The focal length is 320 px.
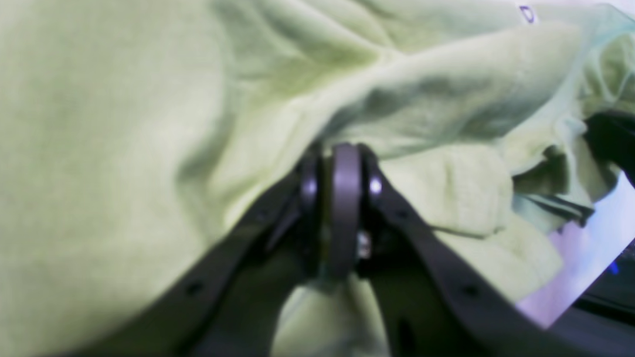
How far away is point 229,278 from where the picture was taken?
0.215ft

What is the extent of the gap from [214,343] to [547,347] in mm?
56

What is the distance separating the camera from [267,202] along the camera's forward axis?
90 mm

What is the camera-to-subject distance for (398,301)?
3.04 inches

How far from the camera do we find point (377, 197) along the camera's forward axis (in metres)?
0.090

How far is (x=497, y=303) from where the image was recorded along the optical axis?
2.23 inches

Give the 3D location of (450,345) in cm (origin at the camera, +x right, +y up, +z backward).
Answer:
(2.4, -3.1, -5.6)

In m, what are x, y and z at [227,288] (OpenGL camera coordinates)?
(-0.018, -0.022, -0.064)

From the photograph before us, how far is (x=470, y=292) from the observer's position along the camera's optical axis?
0.059 m

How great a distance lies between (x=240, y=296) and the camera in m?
0.069

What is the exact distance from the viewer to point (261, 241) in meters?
0.079

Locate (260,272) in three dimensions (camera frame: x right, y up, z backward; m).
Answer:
(-0.014, -0.023, -0.079)

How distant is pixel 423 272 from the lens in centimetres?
6.7
